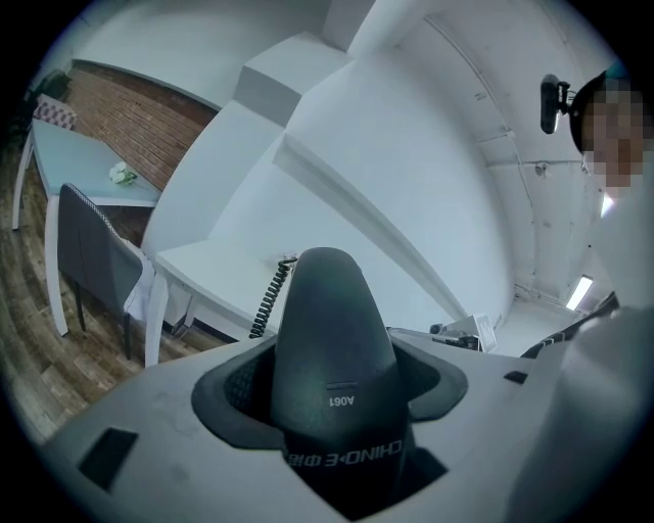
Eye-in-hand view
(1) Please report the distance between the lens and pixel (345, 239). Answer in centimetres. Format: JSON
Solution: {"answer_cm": 110.5}
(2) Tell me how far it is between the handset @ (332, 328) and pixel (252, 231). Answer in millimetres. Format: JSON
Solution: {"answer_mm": 995}
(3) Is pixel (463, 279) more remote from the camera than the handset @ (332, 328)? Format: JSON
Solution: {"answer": true}
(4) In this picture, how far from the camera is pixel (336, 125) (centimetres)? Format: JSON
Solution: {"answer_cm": 75.7}
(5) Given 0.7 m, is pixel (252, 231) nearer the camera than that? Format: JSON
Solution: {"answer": false}
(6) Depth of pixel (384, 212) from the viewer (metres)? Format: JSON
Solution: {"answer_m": 0.965}
